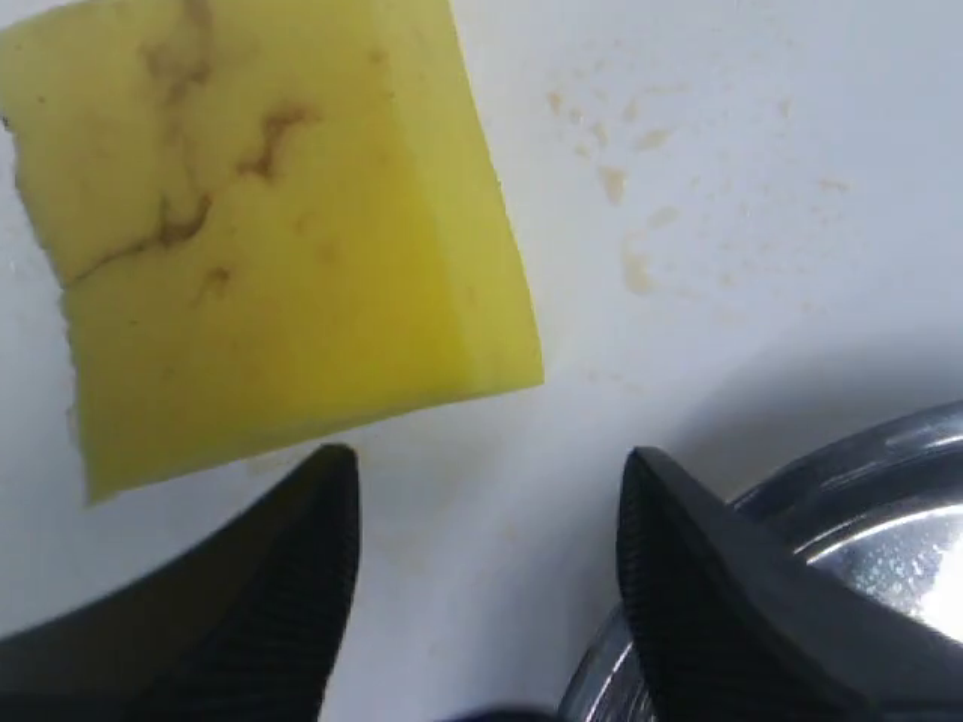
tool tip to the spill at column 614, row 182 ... 11 cm
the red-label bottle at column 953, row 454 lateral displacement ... not in frame
